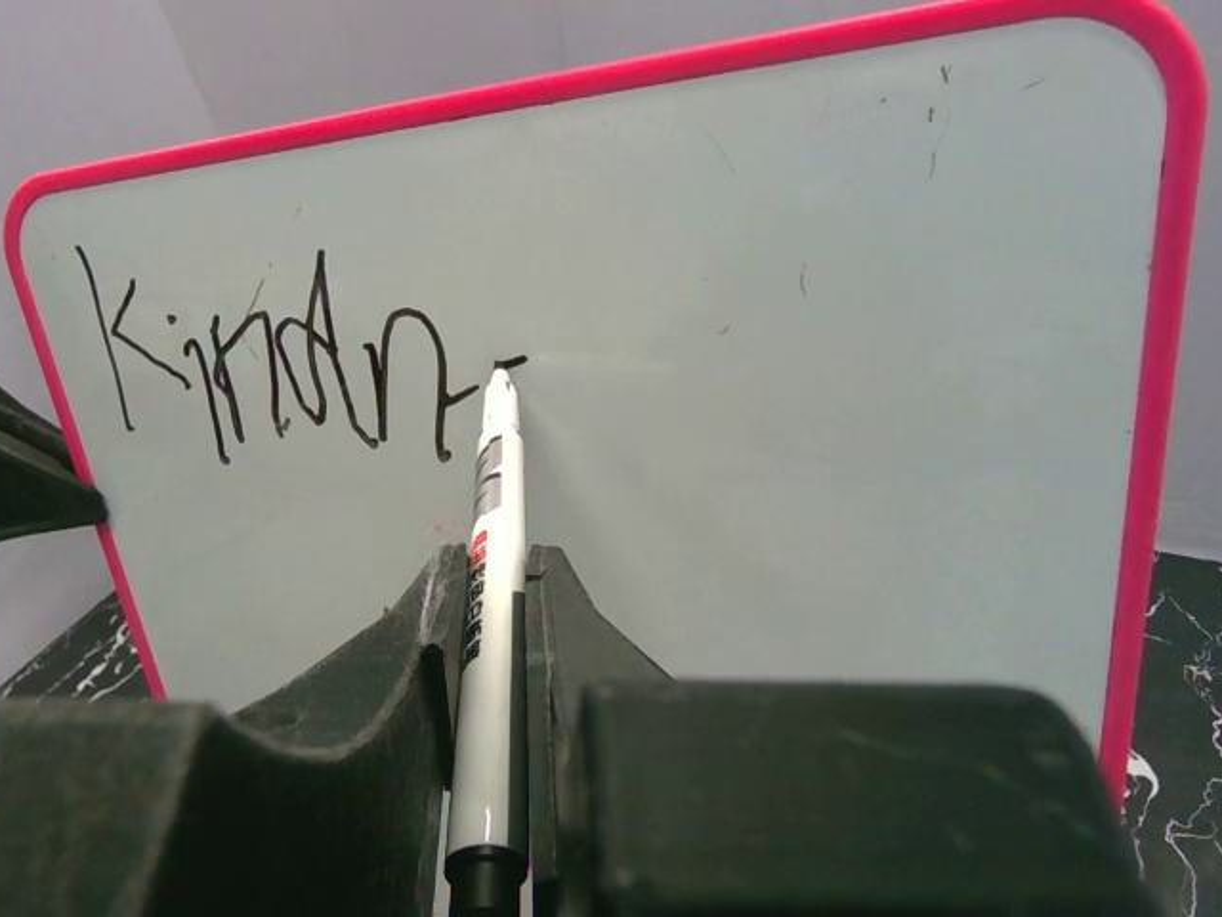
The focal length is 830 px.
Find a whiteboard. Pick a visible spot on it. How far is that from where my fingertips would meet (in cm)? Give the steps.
Where the fingertips would meet: at (497, 564), depth ≈ 14.9 cm
Whiteboard: at (812, 239), depth ≈ 17.2 cm
Ahead = object depth − fingertip depth = 17.2 − 14.9 = 2.3 cm
Right of the fingertips ≈ 6.4 cm
Down from the fingertips ≈ -6.5 cm
Straight-line distance = √(ahead² + right² + down²) = √(2.3² + 6.4² + (-6.5)²) = 9.4 cm
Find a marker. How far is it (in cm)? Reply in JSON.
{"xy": [487, 839], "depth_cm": 8.8}
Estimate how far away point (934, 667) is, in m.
0.197
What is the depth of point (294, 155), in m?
0.205
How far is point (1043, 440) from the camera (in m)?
0.169
